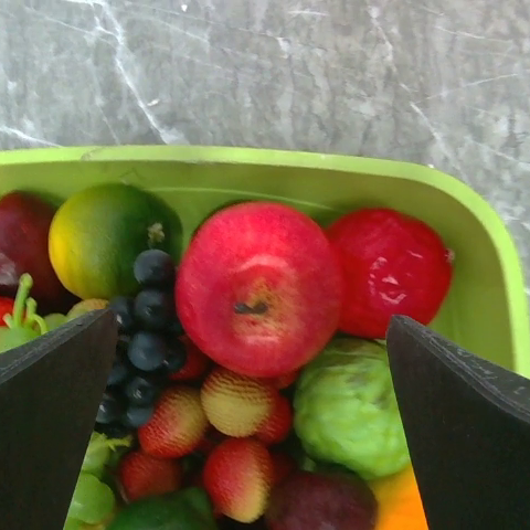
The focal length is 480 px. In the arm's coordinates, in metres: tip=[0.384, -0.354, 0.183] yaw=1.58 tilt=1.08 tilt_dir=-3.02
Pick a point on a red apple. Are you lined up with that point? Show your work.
Red apple: pixel (258, 276)
Spot straight below the gripper: (280, 331)
Offset right in the image ≈ -0.007 m
Offset up in the image ≈ 0.022 m
Image right, in the arm's axes = (cos(yaw), sin(yaw)) = (cos(1.58), sin(1.58)) = (-0.009, 1.000)
Image up, in the arm's axes = (-sin(yaw), cos(yaw)) = (-1.000, -0.009)
Move = offset right × image right + offset up × image up = -0.007 × (-0.009, 1.000) + 0.022 × (-1.000, -0.009) = (-0.022, -0.007) m
New position = tip + move = (0.384, -0.354) + (-0.022, -0.007) = (0.362, -0.361) m
Length of the move = √((-0.022)² + (-0.007)²) = 0.023 m
Lined up (within 0.02 m)? 0.023 ≥ 0.02, so no
